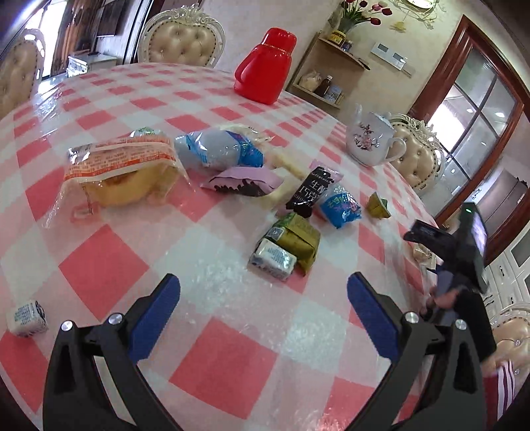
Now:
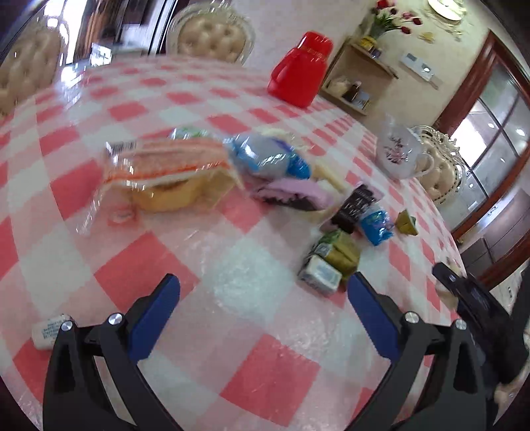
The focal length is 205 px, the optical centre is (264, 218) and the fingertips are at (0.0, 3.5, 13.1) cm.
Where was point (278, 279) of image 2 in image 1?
[227, 264]
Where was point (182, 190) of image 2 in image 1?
[130, 183]
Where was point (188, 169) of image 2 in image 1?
[133, 162]
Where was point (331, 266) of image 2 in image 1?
[284, 249]
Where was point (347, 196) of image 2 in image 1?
[304, 179]
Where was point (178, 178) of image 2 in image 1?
[124, 171]
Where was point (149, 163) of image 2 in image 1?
[100, 160]
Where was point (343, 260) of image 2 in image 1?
[297, 242]
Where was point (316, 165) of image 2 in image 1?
[275, 154]
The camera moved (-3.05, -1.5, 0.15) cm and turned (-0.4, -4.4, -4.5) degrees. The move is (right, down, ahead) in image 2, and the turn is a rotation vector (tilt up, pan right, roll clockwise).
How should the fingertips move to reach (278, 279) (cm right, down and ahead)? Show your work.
Same point in image 1: (227, 264)
Lens distortion: small
With the camera's turn undone = (227, 264) rotated by (0.4, 4.4, 4.5) degrees = (240, 260)
Disparity in x = 240 − 278 = -38 px
Pixels from centre = 240 − 264 = -24 px
Depth = (focal length × move right − pixels from centre × move ahead) / disparity = (205 × (-3.05) − (-24) × 0.15) / (-38) = (-625.25 − (-3.6)) / (-38) = -621.65 / (-38) = 16.4 cm
Right of the camera ≈ 1.1 cm
Down from the camera ≈ 5.0 cm
From the fingertips = (right, down, depth) − fingertips = (1.1, 5.0, 16.4) − (0.0, 3.5, 13.1) = (1.1, 1.5, 3.3) cm
Would closing now pinch that exact spot? no
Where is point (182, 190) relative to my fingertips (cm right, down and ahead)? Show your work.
Same point in image 1: (130, 183)
Lens distortion: too large to triangulate
Depth by eye ≈ 13.6 cm
Right of the camera ≈ -5.8 cm
Down from the camera ≈ -2.0 cm
From the fingertips = (right, down, depth) − fingertips = (-5.8, -2.0, 13.6) − (0.0, 3.5, 13.1) = (-5.8, -5.5, 0.5) cm
Would closing now pinch that exact spot? no
